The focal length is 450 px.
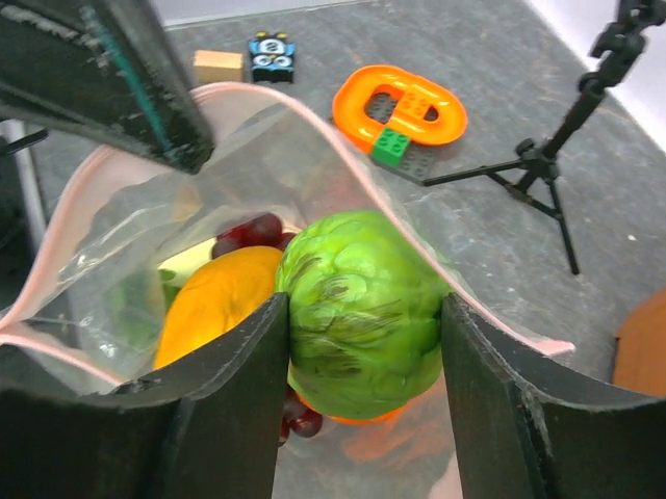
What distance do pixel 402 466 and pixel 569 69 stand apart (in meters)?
0.586

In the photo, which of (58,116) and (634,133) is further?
(634,133)

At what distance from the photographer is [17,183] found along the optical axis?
42.7 centimetres

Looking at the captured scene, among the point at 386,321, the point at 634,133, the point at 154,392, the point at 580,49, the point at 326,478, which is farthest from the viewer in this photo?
the point at 580,49

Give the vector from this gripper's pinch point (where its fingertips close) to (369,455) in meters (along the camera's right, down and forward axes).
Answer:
(0.018, 0.145, 0.201)

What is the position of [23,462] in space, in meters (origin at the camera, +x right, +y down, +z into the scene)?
(-0.026, 0.018, 0.040)

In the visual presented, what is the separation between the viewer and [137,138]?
0.403ft

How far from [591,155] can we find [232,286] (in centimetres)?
52.0

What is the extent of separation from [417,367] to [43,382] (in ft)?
1.079

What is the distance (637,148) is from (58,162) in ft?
2.207

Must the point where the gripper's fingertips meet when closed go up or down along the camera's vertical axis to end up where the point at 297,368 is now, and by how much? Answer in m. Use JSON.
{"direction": "down", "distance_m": 0.020}

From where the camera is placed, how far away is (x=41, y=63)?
110 mm

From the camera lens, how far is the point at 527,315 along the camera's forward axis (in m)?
0.422

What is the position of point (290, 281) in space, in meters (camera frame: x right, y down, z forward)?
(-0.013, 0.010, 0.146)

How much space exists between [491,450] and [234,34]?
591 mm

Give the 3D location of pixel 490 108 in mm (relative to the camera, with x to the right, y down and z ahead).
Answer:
(202, -180, 558)

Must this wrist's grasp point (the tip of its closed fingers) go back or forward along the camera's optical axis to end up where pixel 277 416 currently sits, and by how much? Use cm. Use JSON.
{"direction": "back", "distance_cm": 3.2}

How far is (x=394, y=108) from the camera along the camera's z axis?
0.518 metres

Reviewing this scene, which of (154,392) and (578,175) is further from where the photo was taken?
(578,175)

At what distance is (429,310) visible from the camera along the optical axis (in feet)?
0.451

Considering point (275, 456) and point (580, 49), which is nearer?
point (275, 456)

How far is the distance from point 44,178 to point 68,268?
339mm

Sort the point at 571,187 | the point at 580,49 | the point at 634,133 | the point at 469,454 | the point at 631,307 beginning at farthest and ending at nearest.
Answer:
the point at 580,49
the point at 634,133
the point at 571,187
the point at 631,307
the point at 469,454

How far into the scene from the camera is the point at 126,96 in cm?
11.6

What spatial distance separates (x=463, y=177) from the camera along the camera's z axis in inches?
18.29

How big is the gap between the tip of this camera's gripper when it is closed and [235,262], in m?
0.082

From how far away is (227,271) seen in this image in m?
0.204
